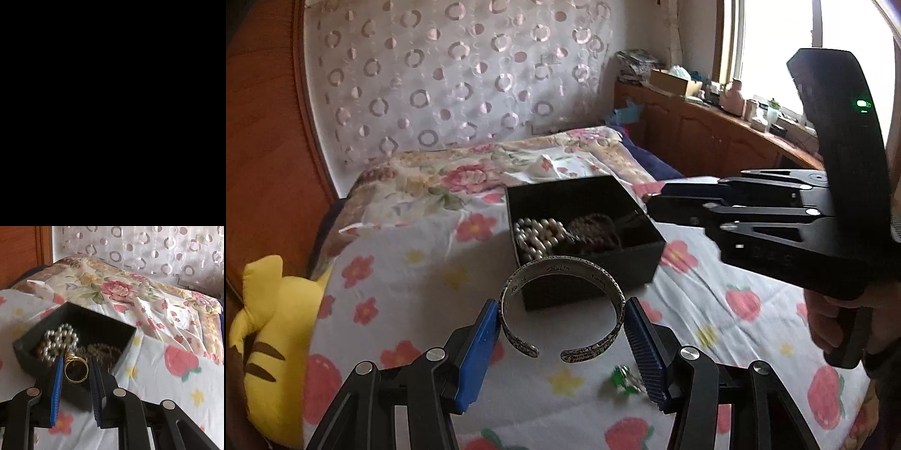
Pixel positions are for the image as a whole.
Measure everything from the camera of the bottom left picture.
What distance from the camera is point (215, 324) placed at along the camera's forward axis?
87.9cm

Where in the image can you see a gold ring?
(76, 370)

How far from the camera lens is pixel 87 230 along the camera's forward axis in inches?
65.72

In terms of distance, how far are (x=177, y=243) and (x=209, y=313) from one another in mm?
1048

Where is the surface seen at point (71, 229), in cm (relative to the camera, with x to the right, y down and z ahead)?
(-45.5, -138.9, 168.9)

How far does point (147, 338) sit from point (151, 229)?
67.87 inches

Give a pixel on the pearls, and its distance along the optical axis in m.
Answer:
[60, 341], 0.239 m

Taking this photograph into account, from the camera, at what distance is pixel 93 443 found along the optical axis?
6.49 inches

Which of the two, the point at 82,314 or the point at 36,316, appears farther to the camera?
the point at 36,316

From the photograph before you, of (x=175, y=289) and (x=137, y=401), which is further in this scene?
(x=175, y=289)

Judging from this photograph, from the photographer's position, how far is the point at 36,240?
964 mm

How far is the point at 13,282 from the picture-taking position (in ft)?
2.984

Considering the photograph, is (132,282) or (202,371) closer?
(202,371)

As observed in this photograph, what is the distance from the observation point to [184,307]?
0.981 meters

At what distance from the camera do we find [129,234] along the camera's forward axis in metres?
1.600

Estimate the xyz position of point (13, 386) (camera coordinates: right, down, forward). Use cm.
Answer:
(-13.5, 7.4, 19.2)

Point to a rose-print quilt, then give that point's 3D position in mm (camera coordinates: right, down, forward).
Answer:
(119, 291), at (51, -288, 991)

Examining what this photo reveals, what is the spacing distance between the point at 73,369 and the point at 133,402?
0.217 feet

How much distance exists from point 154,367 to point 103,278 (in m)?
0.953

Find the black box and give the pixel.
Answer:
(35, 351)

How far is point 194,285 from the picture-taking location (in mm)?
1729
